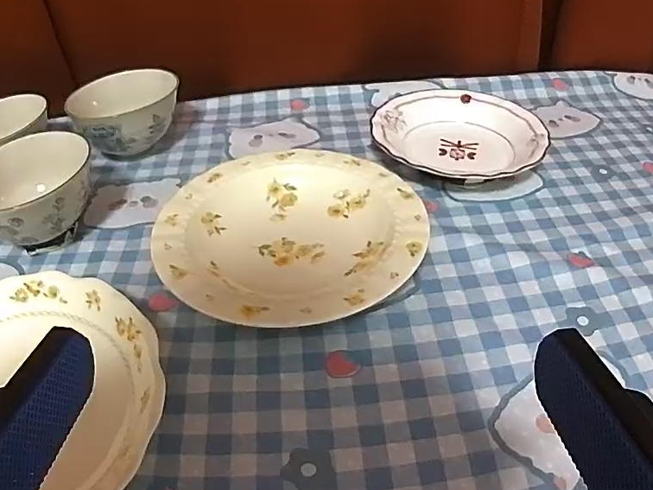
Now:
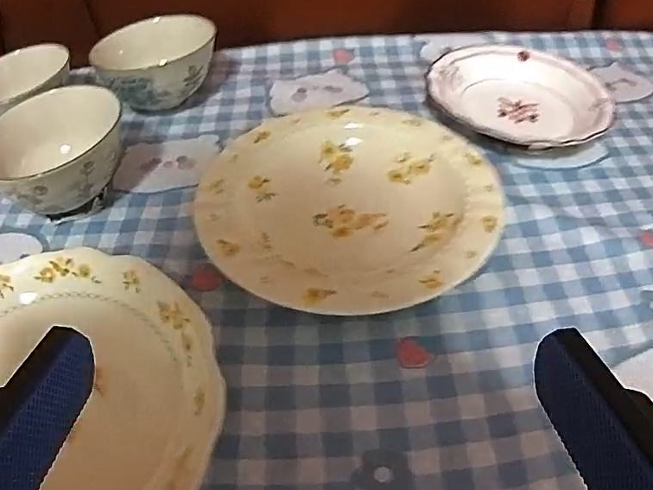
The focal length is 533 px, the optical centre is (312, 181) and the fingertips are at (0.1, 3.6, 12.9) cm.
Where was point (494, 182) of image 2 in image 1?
[423, 213]
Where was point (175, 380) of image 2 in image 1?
[127, 384]
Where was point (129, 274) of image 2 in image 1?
[92, 294]
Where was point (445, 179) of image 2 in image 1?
[378, 212]
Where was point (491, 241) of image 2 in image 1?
[414, 264]
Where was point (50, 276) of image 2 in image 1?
[24, 297]
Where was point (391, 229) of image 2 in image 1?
[327, 257]
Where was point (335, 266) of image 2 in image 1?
[273, 289]
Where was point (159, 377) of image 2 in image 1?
[114, 381]
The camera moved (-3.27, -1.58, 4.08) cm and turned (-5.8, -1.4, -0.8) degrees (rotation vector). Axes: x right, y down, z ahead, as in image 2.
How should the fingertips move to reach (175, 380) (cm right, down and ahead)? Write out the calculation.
Match in image 1: (127, 384)
Lens distortion: too large to triangulate
Estimated depth ≈ 26.7 cm
Right of the camera ≈ -7.4 cm
Down from the camera ≈ 10.8 cm
Offset = (right, down, depth) − fingertips = (-7.4, 10.8, 26.7) − (0.1, 3.6, 12.9) = (-7.5, 7.2, 13.8) cm
Between the fingers? no
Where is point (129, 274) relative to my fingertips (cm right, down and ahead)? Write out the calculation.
Match in image 1: (92, 294)
Lens distortion: too large to triangulate
Estimated depth ≈ 30.6 cm
Right of the camera ≈ -11.1 cm
Down from the camera ≈ 5.6 cm
Offset = (right, down, depth) − fingertips = (-11.1, 5.6, 30.6) − (0.1, 3.6, 12.9) = (-11.2, 2.0, 17.7) cm
Between the fingers? no
